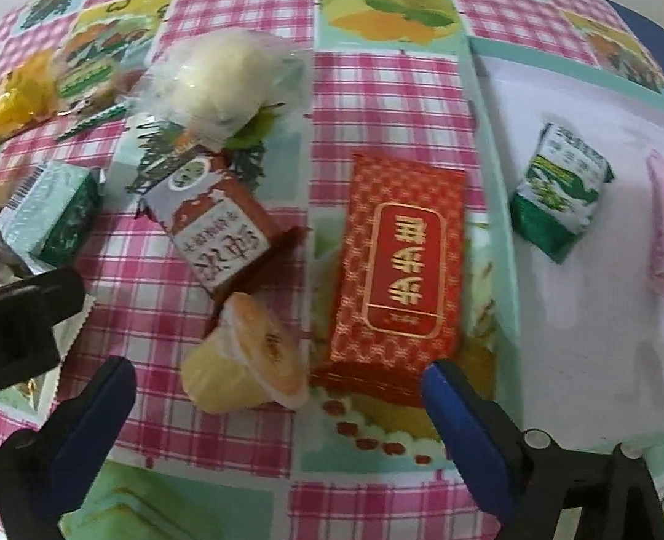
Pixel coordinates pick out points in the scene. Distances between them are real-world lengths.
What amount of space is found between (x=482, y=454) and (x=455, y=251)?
0.103 meters

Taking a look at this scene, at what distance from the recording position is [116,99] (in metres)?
0.205

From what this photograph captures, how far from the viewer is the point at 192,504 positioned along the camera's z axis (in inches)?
5.11

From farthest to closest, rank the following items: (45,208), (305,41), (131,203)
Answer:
1. (305,41)
2. (131,203)
3. (45,208)

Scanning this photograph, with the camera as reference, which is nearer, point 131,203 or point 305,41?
point 131,203

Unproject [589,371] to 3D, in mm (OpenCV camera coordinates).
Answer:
(130, 51, 151)

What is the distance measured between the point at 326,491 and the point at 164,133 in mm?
213

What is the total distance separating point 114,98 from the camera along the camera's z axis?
203 mm

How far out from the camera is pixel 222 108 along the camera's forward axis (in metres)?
0.167

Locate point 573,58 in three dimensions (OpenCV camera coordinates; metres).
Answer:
(0.214, -0.170, 0.235)

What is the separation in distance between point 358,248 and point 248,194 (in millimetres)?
53

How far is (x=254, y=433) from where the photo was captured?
0.144 meters

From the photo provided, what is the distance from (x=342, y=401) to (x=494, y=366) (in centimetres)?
6.9

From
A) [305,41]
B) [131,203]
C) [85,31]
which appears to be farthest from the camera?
[85,31]

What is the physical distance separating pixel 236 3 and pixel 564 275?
0.307m

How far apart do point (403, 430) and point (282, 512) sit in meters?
0.060

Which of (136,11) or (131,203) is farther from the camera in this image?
(136,11)

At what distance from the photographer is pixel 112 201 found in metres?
0.186

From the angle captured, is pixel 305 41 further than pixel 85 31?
No

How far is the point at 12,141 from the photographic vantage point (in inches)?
8.27

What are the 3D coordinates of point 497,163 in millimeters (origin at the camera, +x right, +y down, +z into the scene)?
(78, -47, 159)

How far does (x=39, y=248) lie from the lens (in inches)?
5.73

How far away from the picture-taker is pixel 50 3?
268 millimetres
